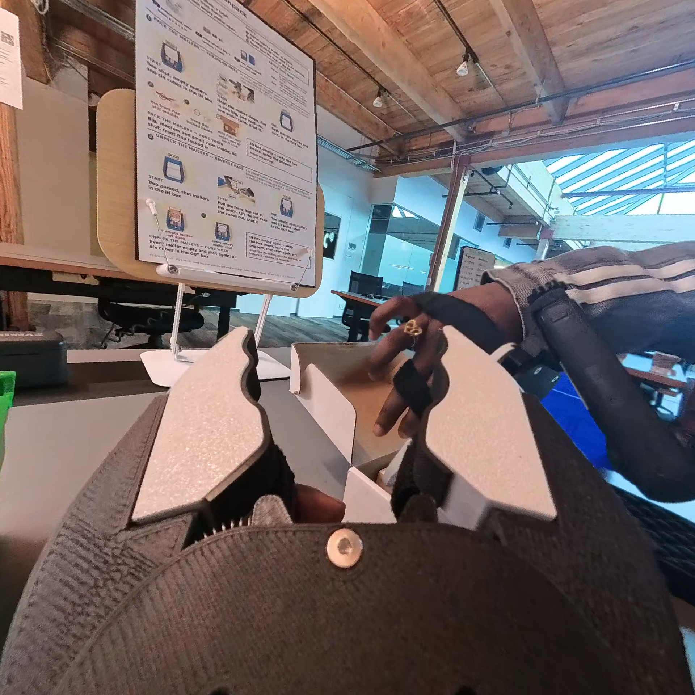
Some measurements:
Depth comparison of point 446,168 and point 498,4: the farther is point 446,168.
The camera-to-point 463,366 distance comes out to 0.10 meters.
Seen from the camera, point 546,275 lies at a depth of 0.23 meters.
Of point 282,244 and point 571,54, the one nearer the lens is point 282,244.
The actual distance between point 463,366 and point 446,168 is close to 5.72 meters.
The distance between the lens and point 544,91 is 3.12 meters.
